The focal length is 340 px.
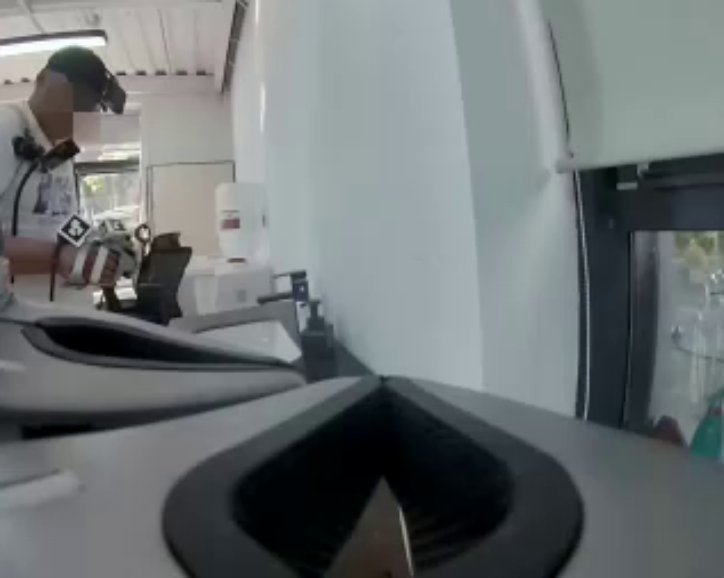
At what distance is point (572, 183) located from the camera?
461 mm

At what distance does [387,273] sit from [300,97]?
2.237 feet

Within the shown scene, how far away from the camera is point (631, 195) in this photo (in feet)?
1.37

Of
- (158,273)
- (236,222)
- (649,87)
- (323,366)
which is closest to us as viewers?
(649,87)

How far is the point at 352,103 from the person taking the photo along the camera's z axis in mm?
615

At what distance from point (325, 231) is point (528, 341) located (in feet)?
1.96

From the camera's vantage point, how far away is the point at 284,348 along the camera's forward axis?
37.27 inches

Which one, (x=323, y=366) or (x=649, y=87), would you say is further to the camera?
(x=323, y=366)

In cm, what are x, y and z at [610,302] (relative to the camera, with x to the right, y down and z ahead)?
(41.3, 3.9, 50.3)

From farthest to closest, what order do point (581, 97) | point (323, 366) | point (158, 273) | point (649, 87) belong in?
1. point (158, 273)
2. point (323, 366)
3. point (581, 97)
4. point (649, 87)

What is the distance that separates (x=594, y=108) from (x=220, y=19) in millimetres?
2769

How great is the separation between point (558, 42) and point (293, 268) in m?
1.15

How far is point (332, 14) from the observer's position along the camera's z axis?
0.63 m

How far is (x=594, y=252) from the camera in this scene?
1.530 feet

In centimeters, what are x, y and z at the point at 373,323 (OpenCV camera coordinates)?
(2.3, 7.1, 71.8)

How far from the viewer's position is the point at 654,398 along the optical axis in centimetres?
55.0

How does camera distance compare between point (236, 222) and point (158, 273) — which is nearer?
point (236, 222)

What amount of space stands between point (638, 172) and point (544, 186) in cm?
15.2

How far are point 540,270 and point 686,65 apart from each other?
0.32m

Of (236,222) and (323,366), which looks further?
(236,222)

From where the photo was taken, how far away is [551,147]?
429 mm

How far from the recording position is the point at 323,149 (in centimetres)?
81.8

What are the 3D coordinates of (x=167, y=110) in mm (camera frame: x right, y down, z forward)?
(-2127, -1811, 3098)
